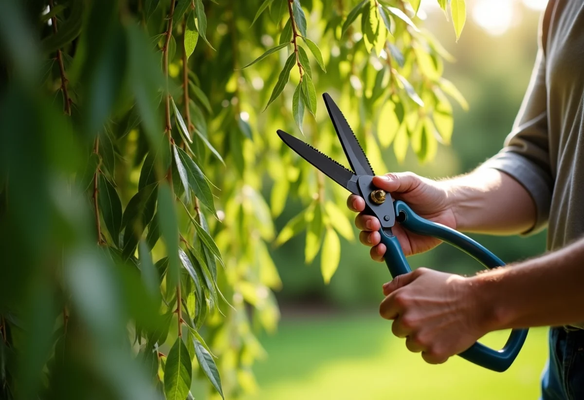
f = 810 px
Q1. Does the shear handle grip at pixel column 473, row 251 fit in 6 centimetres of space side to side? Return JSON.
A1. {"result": false}

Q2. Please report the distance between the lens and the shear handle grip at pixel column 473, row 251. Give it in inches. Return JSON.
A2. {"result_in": 34.0}

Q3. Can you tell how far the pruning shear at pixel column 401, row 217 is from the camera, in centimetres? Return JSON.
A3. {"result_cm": 88.7}

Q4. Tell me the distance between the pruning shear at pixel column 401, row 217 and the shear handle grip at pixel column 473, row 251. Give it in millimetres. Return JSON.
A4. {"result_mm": 85}

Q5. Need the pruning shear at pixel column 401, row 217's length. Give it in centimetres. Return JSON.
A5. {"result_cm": 34.9}

